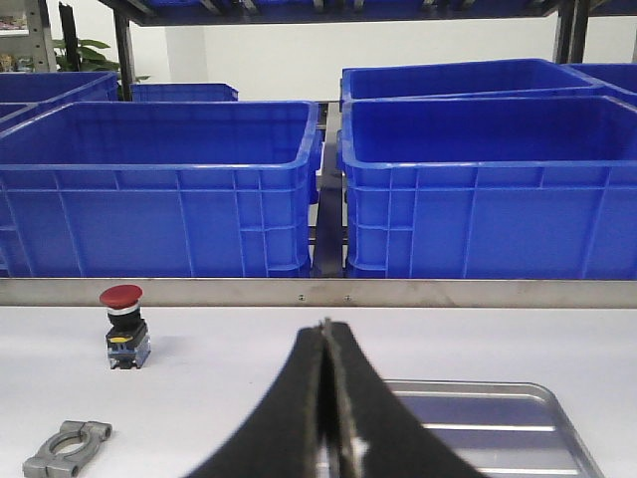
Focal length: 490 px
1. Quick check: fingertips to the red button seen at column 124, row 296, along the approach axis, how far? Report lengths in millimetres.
315
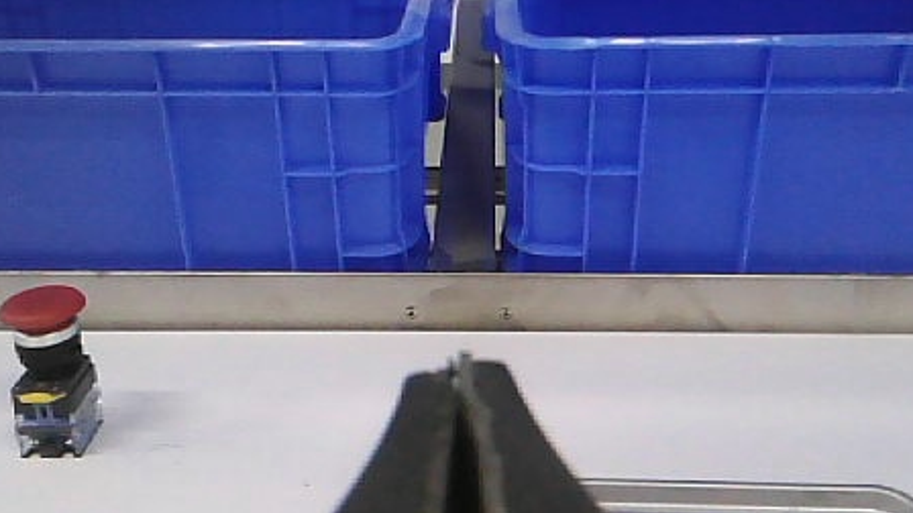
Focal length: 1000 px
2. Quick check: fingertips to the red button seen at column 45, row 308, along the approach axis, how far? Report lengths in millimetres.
317
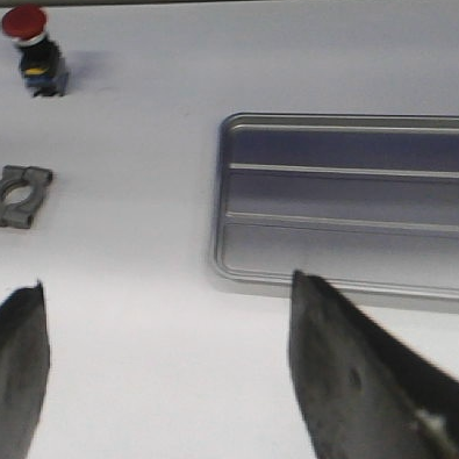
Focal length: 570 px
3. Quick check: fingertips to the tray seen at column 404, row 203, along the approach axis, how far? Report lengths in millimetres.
264
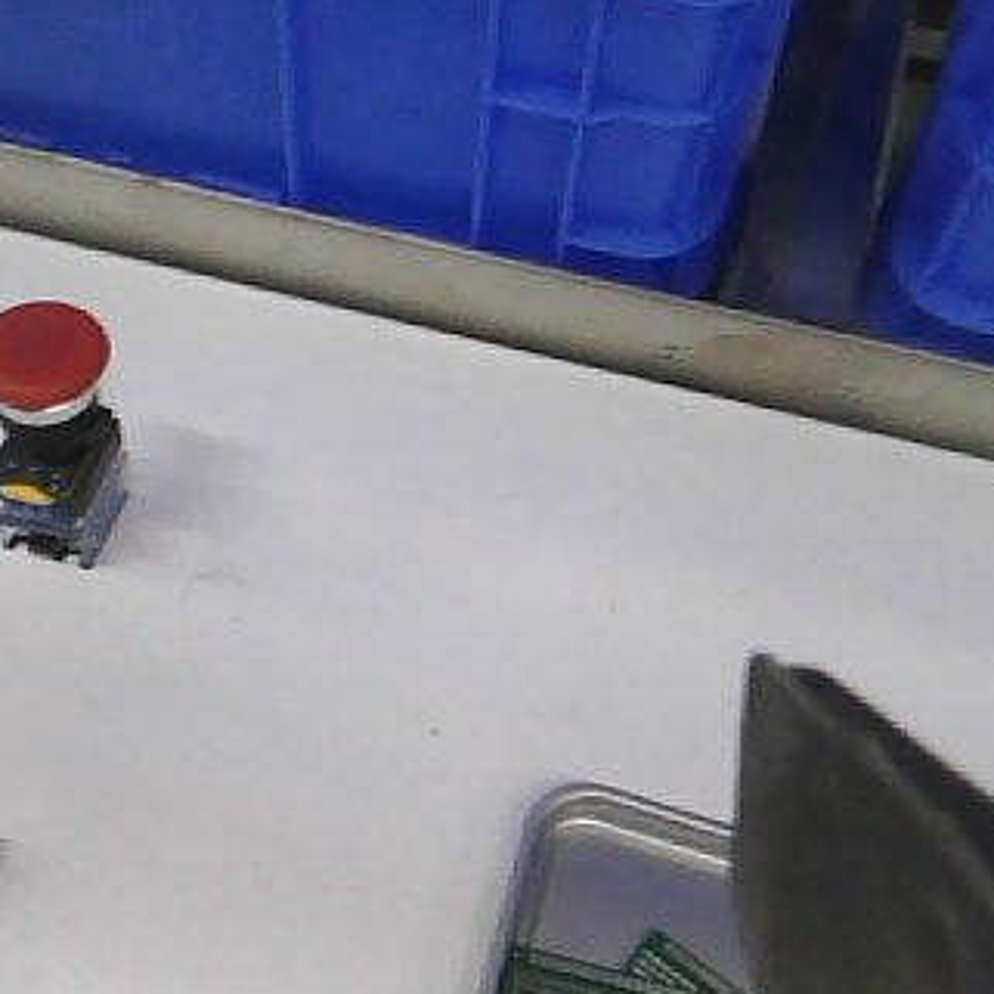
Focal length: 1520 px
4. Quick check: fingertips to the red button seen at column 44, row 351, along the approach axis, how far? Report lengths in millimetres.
287
